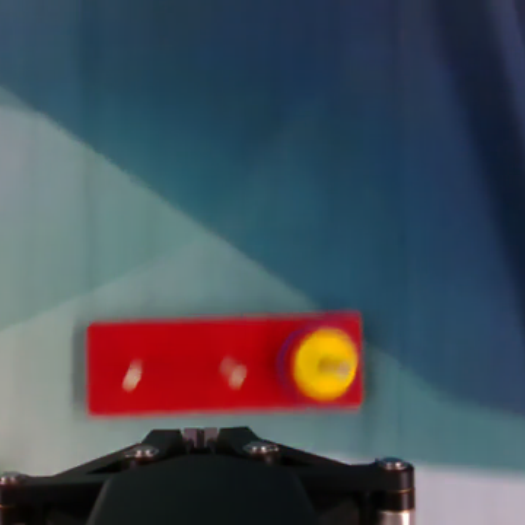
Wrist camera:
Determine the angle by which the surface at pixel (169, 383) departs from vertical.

Roughly 90 degrees

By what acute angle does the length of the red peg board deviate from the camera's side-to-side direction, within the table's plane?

Roughly 1 degree

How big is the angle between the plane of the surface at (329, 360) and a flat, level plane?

Roughly 6 degrees

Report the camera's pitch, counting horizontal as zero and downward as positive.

Roughly 80 degrees

